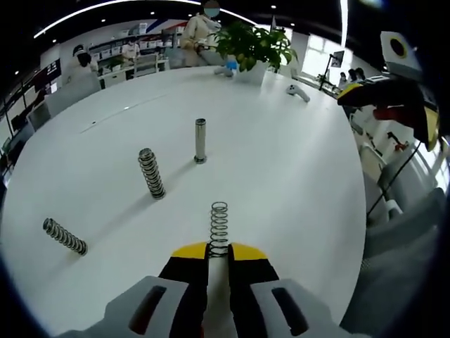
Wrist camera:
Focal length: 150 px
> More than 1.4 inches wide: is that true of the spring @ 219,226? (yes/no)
No
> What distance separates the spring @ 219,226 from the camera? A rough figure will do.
From where the picture was taken, the spring @ 219,226 is about 5 inches away.
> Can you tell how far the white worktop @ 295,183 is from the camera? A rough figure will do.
The distance between the lens and the white worktop @ 295,183 is 7 inches.
